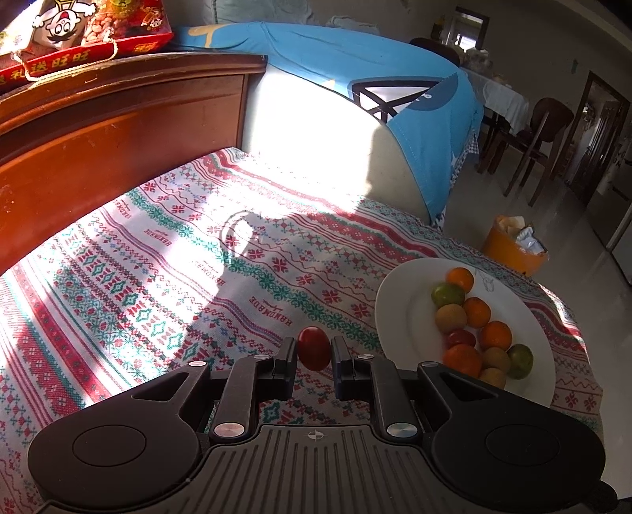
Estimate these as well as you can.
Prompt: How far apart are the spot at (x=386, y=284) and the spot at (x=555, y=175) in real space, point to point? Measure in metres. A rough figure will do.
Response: about 4.79 metres

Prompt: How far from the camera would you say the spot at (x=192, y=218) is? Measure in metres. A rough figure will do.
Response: about 0.29 metres

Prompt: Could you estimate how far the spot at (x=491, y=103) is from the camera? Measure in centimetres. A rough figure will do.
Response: about 170 centimetres

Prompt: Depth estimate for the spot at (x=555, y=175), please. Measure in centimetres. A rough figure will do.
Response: about 316 centimetres

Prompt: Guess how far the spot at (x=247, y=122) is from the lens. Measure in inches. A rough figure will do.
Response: about 16 inches

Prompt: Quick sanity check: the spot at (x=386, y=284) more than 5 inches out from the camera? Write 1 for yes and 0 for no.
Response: 1

